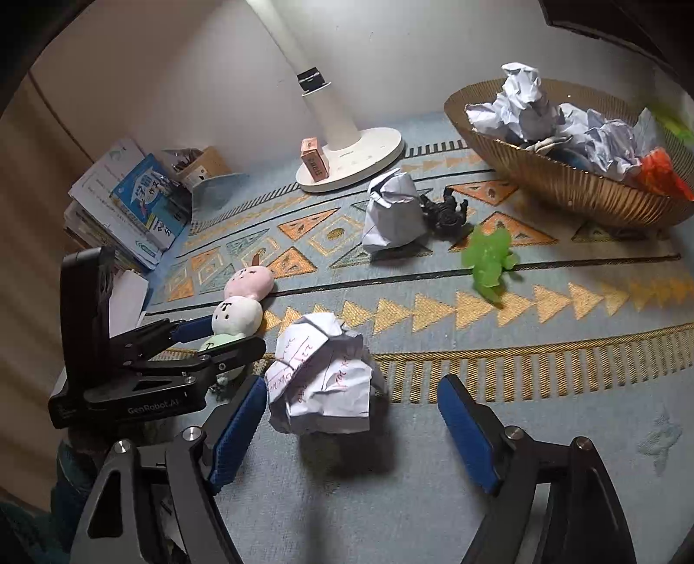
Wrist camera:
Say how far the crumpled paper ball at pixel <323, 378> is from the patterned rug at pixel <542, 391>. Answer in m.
0.11 m
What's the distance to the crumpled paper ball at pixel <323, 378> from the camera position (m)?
0.11 m
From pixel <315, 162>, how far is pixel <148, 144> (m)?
0.51 m
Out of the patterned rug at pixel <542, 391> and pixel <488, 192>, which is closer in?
the patterned rug at pixel <542, 391>
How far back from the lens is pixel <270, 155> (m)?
0.43 m
